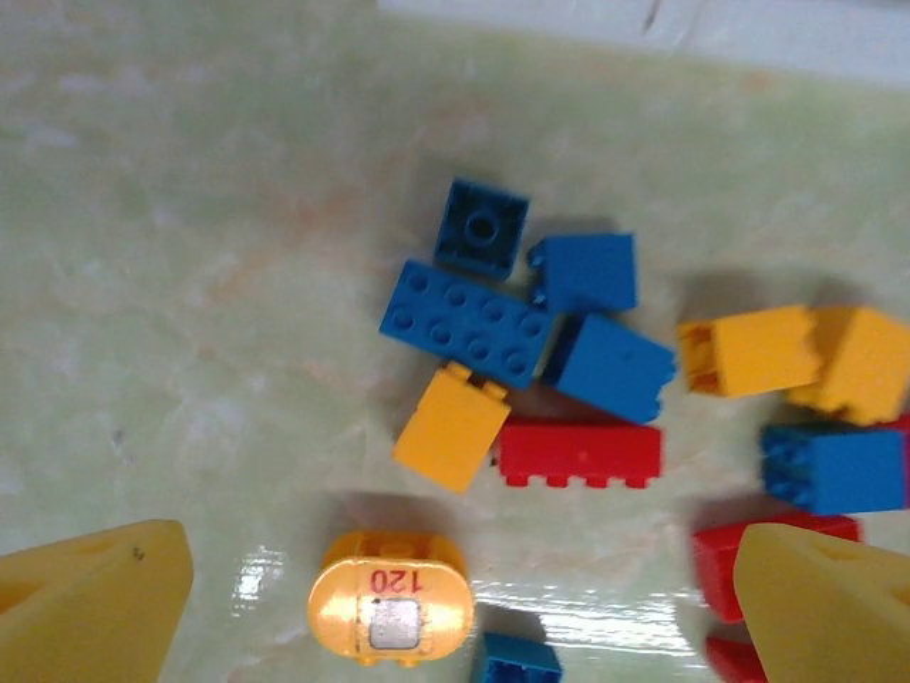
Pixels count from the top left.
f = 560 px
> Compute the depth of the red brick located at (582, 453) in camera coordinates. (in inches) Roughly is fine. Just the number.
8
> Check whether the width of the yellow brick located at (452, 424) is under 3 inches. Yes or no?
Yes.
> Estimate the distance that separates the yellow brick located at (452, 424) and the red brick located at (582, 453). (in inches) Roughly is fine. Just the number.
2
